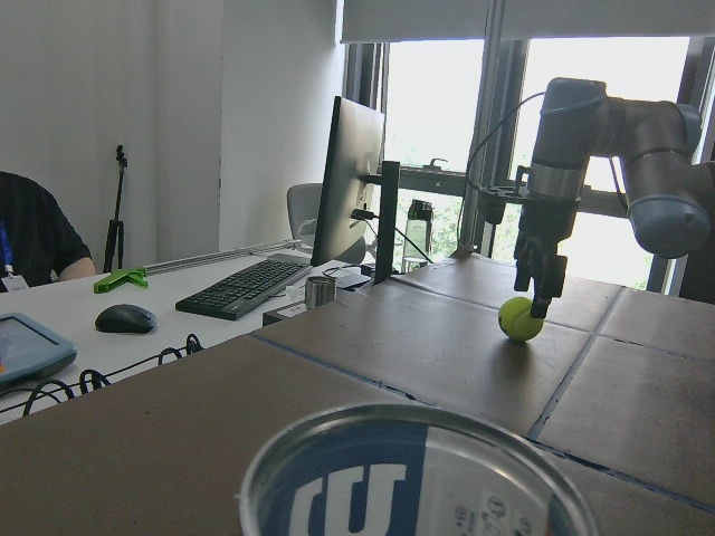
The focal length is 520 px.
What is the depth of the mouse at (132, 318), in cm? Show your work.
Actual span ≈ 10.1 cm
Endpoints: (97, 317), (155, 319)
Span in pixels = √((155 - 97)² + (319 - 317)²) = 58 px
Distance from the camera = focal length × actual span / span in pixels = 520 × 10.1 / 58 = 90.6 cm
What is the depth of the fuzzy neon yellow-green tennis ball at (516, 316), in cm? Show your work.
Actual span ≈ 6.6 cm
Endpoints: (507, 300), (530, 339)
Span in pixels = √((530 - 507)² + (339 - 300)²) = 45 px
Distance from the camera = focal length × actual span / span in pixels = 520 × 6.6 / 45 = 76.3 cm
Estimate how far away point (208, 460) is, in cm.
45.6
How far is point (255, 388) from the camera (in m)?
0.590
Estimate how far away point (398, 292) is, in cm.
100.4
